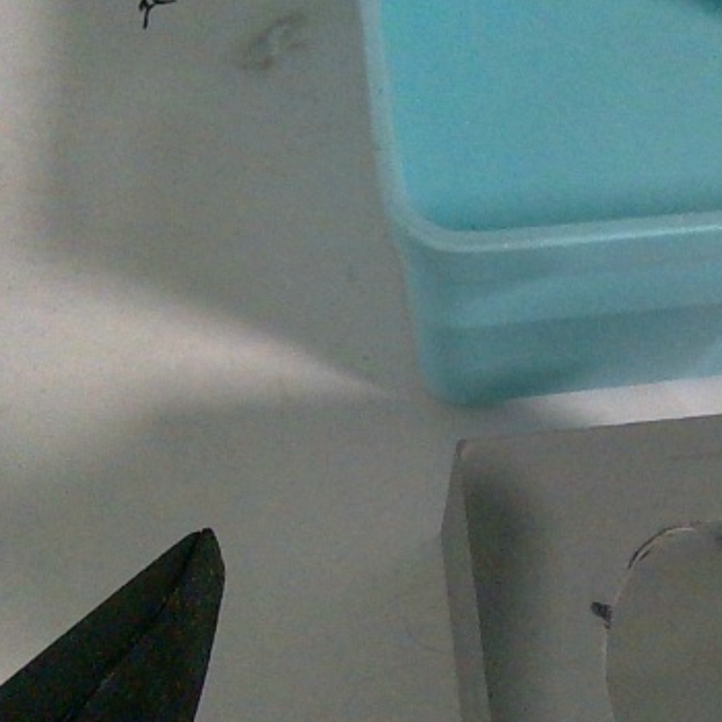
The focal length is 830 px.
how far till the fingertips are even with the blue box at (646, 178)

About 185 mm along the axis.

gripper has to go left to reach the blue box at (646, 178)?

no

